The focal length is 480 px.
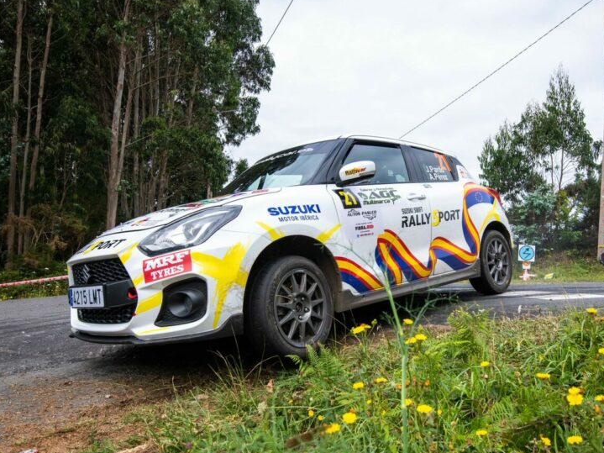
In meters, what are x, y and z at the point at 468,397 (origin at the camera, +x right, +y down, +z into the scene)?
(0.72, 0.74, 1.99)

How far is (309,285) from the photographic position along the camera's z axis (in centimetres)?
321

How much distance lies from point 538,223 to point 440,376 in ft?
68.3

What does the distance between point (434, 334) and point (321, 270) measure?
88 cm

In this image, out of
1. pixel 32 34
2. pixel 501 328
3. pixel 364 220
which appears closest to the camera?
pixel 501 328

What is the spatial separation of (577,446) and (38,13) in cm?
2186

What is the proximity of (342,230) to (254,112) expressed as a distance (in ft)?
85.8

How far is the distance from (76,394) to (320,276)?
1674 millimetres

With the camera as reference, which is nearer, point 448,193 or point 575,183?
point 448,193

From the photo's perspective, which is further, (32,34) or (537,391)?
(32,34)

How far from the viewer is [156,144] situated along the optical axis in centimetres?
1866

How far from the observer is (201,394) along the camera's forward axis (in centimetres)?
282

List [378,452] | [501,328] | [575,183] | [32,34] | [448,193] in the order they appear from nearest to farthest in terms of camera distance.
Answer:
1. [378,452]
2. [501,328]
3. [448,193]
4. [32,34]
5. [575,183]

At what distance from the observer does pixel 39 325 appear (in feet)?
19.4

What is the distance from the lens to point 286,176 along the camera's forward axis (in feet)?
12.6

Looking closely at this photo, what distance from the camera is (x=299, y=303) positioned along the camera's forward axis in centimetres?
311

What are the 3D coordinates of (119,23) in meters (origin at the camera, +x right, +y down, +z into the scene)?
(-5.97, -6.73, 17.00)

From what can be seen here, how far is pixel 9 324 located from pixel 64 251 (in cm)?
1522

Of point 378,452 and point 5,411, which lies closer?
point 378,452

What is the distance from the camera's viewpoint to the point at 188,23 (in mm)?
17740

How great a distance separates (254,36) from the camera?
28389 mm

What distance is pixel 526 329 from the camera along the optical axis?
2.79 meters

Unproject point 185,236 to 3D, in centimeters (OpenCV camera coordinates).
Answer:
(-68, 6, 298)
